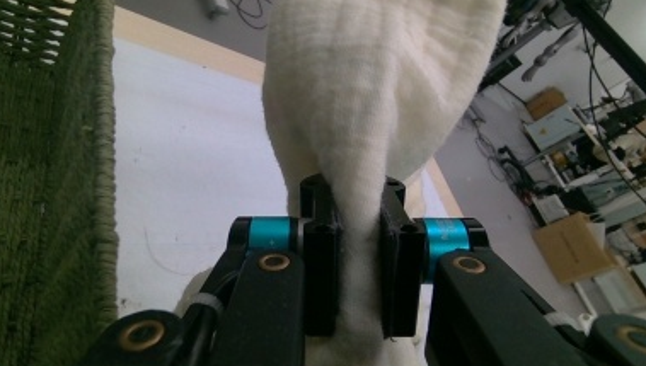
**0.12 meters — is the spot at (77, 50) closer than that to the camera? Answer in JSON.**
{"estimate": false}

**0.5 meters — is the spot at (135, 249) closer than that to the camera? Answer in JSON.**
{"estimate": true}

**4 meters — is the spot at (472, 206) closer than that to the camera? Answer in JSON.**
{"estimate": true}

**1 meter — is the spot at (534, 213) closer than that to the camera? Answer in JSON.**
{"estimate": false}

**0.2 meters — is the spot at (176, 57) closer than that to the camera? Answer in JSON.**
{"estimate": false}

